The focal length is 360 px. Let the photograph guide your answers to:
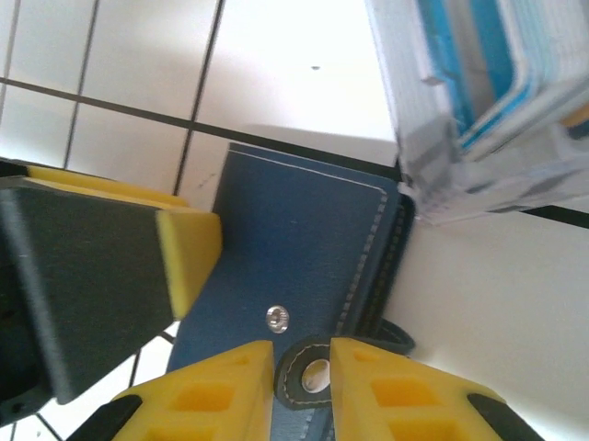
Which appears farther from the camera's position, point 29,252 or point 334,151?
point 334,151

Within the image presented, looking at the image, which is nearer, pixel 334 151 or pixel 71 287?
pixel 71 287

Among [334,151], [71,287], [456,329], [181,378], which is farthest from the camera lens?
[334,151]

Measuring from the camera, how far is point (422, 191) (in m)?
0.11

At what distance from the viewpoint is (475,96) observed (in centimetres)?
6.9

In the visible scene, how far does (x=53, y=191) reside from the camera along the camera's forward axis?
8.5cm

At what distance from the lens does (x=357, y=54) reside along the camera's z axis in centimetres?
12.9

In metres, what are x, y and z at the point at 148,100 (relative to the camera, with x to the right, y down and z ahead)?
(-0.074, -0.063, 0.184)

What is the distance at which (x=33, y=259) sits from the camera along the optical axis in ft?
0.28

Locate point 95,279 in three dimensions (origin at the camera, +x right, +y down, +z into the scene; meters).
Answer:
(-0.052, 0.014, 0.094)

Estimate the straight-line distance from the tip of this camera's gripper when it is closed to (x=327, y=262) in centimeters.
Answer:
2.9

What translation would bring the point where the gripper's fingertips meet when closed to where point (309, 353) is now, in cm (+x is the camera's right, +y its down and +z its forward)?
(0.2, 0.1, 0.5)

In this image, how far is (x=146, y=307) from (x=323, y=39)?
0.11m

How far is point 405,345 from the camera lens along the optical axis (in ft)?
0.38

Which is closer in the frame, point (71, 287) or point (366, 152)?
point (71, 287)

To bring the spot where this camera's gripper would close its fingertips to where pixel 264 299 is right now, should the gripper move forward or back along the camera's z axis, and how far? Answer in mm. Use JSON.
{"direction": "forward", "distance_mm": 29}

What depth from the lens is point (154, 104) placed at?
182 millimetres

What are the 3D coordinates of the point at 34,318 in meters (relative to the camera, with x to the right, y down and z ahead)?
(-0.065, 0.023, 0.090)

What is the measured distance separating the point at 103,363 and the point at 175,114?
118 mm

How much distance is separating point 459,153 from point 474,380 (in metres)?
0.07

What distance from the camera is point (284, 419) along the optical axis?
0.383 ft

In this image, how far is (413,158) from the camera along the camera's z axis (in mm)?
108

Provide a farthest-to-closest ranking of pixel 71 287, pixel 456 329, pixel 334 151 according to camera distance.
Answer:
pixel 334 151 → pixel 456 329 → pixel 71 287

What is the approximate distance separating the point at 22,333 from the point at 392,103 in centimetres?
12.7

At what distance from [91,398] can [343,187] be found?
7.68 inches

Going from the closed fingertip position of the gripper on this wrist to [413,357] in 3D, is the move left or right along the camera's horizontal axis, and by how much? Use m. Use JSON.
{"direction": "right", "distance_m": 0.037}
